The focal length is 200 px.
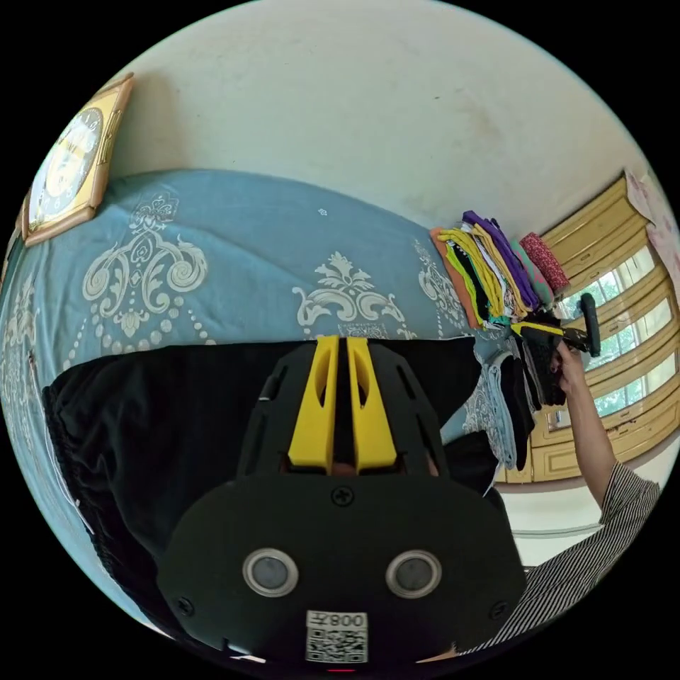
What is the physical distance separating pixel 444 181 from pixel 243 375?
822mm

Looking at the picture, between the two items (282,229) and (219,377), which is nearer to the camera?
(219,377)

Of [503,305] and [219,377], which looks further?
[503,305]

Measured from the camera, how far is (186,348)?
0.649 ft

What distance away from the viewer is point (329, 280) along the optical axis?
360 mm

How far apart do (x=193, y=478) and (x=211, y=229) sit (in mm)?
379

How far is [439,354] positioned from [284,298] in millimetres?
353

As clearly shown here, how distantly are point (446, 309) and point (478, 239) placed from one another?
0.288 meters

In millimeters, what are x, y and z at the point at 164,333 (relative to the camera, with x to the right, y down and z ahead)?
(-236, -17, 200)

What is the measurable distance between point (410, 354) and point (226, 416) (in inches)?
13.20

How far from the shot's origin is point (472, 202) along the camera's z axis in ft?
1.963

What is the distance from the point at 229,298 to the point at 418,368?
0.362m

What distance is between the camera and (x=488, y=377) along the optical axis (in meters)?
0.531

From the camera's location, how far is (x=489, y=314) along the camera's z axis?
21.31 inches

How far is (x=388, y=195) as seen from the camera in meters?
0.553

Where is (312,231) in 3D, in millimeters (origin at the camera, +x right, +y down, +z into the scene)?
(-65, -241, 380)

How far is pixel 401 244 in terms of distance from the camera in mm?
550

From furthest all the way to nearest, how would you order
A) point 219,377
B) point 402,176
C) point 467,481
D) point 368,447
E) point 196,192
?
point 402,176, point 467,481, point 196,192, point 219,377, point 368,447

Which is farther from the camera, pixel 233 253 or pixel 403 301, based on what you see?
pixel 403 301

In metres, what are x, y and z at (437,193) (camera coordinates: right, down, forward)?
(0.345, -0.558, 0.552)

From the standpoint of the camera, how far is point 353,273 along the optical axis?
1.309 ft

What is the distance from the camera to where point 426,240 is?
26.31 inches

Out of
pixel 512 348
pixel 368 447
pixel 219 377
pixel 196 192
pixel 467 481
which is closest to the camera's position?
pixel 368 447
